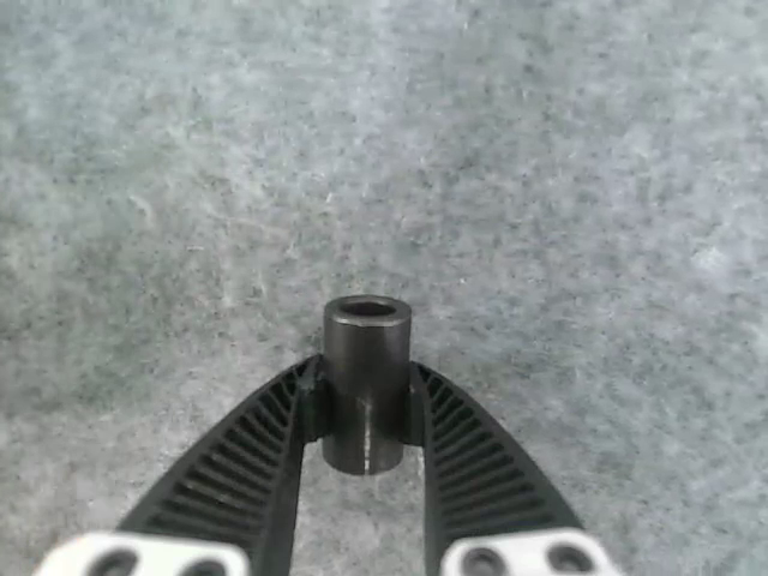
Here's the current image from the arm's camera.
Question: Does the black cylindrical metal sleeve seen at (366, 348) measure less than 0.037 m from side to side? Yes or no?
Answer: Yes

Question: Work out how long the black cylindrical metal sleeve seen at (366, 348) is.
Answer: Around 0.040 m

